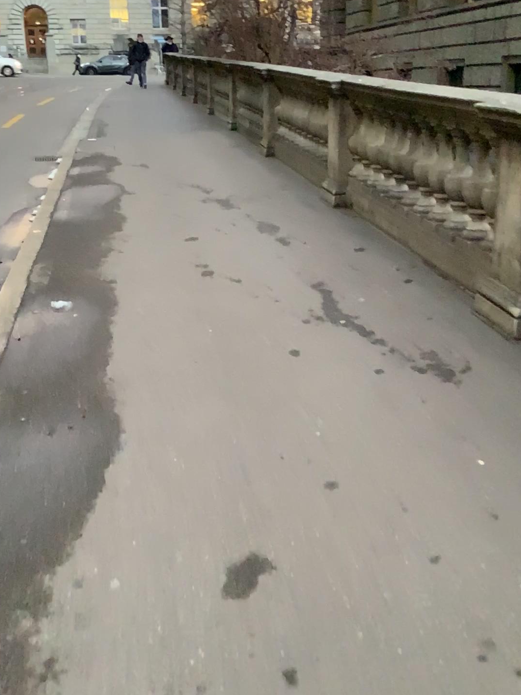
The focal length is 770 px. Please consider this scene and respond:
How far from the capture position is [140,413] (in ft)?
10.2

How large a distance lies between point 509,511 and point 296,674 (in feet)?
2.99

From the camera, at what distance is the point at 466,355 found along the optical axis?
348 cm

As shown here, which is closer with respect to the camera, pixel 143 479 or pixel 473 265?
pixel 143 479

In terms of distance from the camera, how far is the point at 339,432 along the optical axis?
115 inches

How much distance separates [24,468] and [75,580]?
0.68 meters

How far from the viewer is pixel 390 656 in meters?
1.92

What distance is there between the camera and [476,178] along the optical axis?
4117mm

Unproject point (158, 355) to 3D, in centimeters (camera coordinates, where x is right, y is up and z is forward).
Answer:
(-48, -4, 363)

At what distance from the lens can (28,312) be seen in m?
4.27

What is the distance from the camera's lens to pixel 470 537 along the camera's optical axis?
2.31 m

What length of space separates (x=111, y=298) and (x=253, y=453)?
1.91 metres

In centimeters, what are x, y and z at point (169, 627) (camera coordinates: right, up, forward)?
(-24, -72, 204)

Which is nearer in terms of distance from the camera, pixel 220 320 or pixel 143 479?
pixel 143 479

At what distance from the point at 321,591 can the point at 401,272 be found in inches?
112

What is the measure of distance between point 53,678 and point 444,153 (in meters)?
3.70

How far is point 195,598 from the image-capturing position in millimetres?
2130

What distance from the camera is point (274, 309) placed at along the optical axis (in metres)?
4.14

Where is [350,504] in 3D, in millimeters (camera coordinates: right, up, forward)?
(289, -502, 2502)

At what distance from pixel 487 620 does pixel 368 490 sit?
647 millimetres
